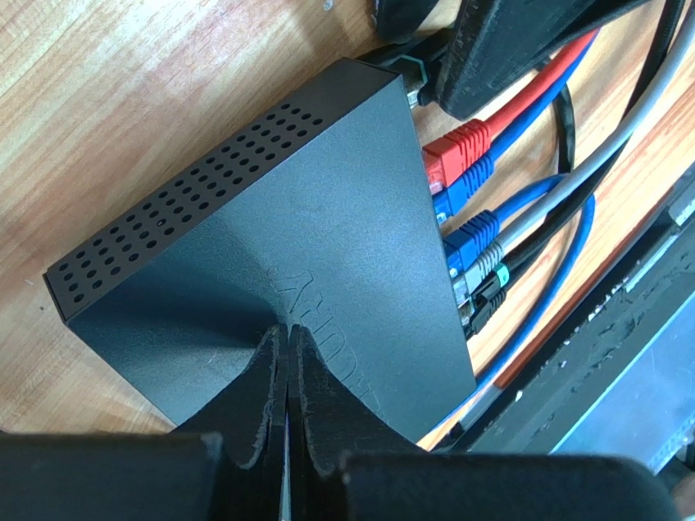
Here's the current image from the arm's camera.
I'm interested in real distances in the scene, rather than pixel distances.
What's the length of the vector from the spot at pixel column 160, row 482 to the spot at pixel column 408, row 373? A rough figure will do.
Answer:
around 18 centimeters
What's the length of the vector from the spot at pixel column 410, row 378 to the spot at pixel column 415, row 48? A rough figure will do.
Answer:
around 11 centimeters
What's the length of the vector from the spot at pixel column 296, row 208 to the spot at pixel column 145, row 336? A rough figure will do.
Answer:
around 5 centimeters
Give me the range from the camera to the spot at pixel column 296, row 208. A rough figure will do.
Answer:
around 13 centimeters
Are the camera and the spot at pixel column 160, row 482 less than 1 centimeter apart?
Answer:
no
